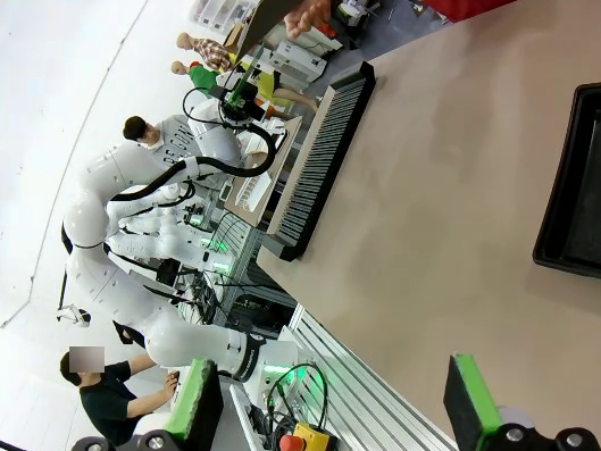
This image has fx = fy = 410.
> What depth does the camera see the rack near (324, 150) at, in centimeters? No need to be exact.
94 centimeters.
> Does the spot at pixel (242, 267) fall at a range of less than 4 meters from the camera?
Yes.
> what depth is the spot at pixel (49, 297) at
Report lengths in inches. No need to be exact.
188 inches.
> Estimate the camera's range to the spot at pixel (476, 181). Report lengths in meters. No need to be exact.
0.47 meters.
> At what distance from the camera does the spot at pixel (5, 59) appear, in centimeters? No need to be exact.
395 centimeters.
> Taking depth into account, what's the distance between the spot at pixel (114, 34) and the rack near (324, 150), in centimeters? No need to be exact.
471 centimeters.
